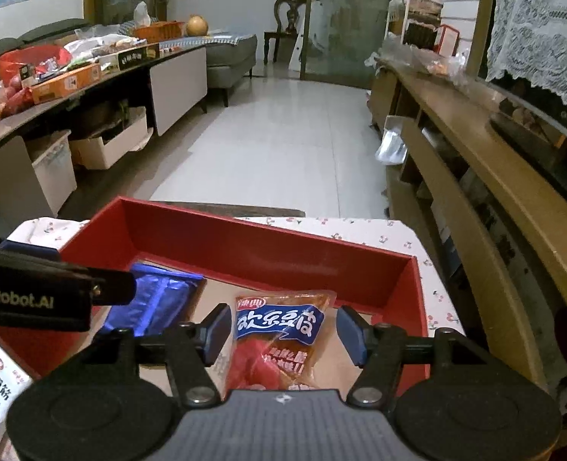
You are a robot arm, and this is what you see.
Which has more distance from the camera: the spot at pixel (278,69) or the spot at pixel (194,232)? The spot at pixel (278,69)
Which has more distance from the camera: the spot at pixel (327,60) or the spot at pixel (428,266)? The spot at pixel (327,60)
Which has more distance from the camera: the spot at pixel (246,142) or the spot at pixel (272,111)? The spot at pixel (272,111)
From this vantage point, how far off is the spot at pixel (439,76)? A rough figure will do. 0.74 meters
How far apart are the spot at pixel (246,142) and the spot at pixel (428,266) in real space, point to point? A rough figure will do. 1.00 meters
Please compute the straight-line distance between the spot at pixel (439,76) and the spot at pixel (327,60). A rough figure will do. 1.78 meters
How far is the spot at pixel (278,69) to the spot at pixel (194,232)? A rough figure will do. 2.80 meters
